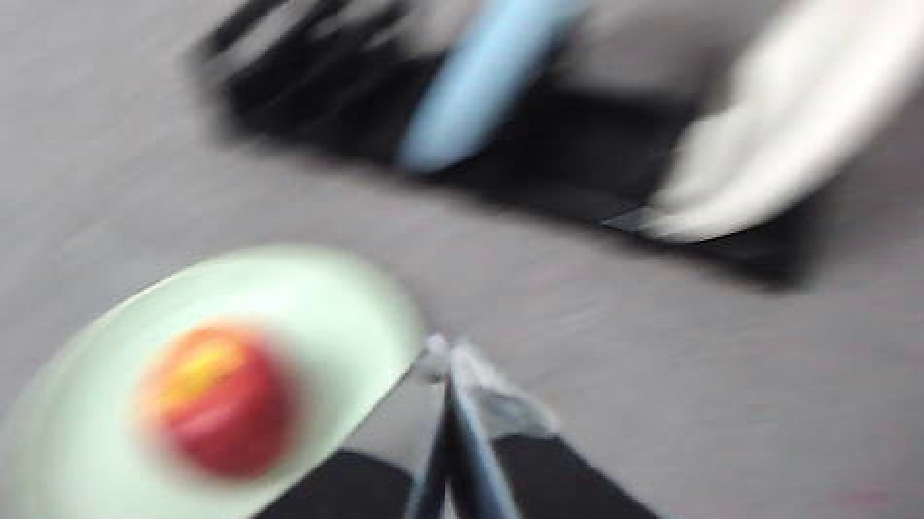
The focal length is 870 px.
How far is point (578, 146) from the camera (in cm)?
56.8
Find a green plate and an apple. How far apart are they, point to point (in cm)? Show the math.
Green plate: at (74, 469), depth ≈ 44.8 cm
Apple: at (216, 395), depth ≈ 39.5 cm
Difference in the image plane ≈ 9.9 cm
Depth difference = 44.8 - 39.5 = 5.3 cm
Straight-line distance = √(difference in the image plane² + depth difference²) = √(9.9² + 5.3²) = 11.2 cm
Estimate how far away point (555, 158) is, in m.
0.563
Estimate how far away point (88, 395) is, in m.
0.480
